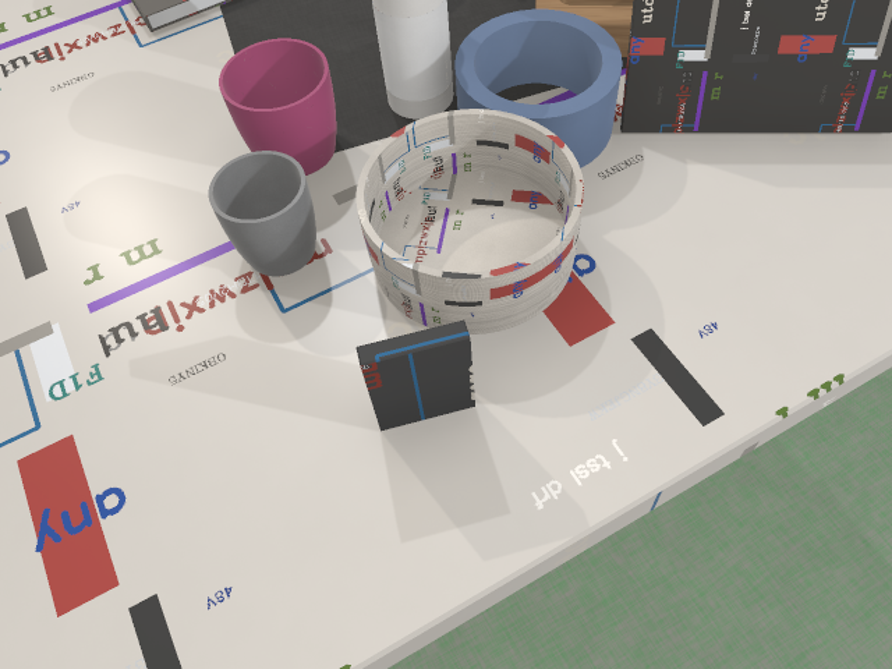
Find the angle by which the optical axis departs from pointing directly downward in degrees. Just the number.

33

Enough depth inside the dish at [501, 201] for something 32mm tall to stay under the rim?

Yep

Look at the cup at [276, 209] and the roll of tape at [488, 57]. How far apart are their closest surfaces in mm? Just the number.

107

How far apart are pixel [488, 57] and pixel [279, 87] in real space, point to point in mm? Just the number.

134

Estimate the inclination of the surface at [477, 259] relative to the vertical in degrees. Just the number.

90

